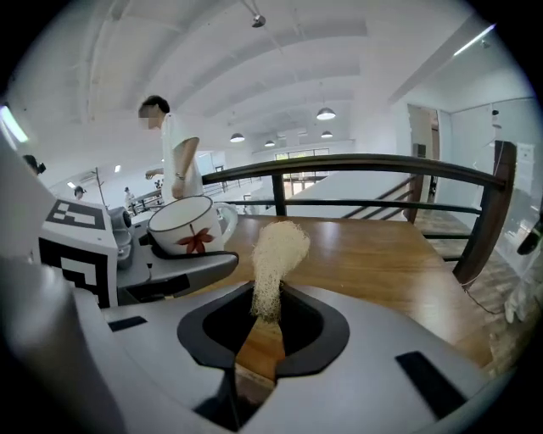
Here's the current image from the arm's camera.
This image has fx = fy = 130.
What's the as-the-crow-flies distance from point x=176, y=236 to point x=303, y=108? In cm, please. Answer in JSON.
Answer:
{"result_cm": 530.7}
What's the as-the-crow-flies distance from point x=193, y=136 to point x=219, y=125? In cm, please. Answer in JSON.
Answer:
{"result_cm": 451.2}
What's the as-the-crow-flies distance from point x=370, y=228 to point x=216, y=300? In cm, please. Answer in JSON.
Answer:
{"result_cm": 56.9}
